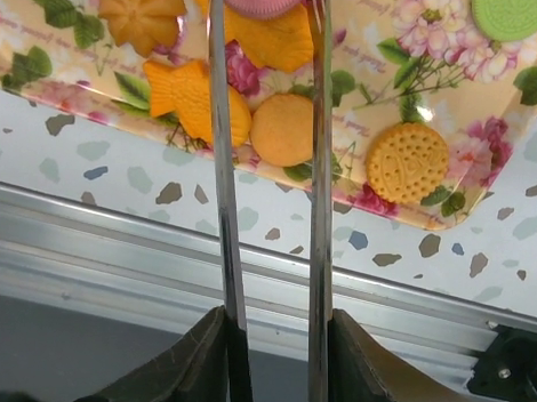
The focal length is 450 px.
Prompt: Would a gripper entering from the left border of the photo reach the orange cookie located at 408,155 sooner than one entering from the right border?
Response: No

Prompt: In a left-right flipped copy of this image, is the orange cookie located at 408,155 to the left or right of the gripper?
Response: Left

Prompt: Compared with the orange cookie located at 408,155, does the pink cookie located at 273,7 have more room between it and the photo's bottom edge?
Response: Yes

